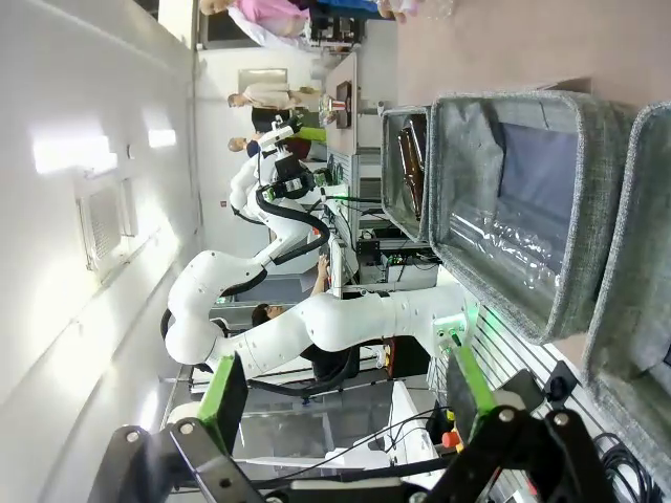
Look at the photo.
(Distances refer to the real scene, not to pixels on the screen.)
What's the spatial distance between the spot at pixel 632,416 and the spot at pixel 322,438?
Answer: ~369.4 centimeters
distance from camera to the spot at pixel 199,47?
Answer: ~489.3 centimeters
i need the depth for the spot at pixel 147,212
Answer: ~344.4 centimeters
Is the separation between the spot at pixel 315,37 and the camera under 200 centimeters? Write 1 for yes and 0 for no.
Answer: 0
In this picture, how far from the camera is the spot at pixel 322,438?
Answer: ~347.4 centimeters
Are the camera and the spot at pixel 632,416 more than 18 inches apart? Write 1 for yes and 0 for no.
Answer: 0
